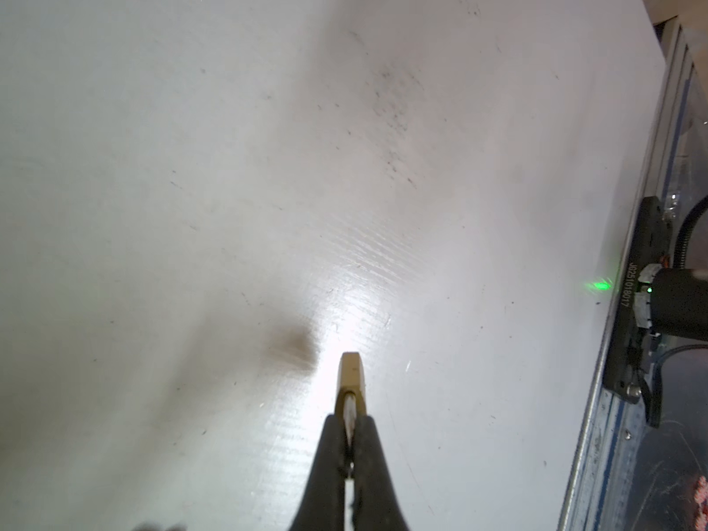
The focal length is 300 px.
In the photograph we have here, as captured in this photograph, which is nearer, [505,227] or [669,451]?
[505,227]

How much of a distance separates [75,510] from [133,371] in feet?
0.146

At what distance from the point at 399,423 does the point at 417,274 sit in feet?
0.256

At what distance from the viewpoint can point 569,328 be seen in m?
0.254

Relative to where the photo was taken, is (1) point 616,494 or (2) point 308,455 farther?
(1) point 616,494

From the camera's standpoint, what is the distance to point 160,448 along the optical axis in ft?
0.355

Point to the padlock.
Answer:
(350, 371)

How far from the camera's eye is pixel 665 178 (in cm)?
35.0

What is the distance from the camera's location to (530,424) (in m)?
0.231

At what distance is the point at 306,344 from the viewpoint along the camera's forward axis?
135 mm

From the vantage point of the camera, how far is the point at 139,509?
4.16 inches

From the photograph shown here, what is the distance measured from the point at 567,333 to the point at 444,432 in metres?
0.149

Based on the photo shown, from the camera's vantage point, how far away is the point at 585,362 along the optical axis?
27.2cm

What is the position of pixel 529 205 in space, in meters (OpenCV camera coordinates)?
(0.128, -0.041, 0.217)

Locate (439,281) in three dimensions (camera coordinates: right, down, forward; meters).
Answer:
(0.050, 0.009, 0.175)

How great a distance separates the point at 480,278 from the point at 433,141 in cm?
8.6

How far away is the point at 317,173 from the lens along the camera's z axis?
0.134m

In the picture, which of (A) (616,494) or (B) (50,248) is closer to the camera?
(B) (50,248)
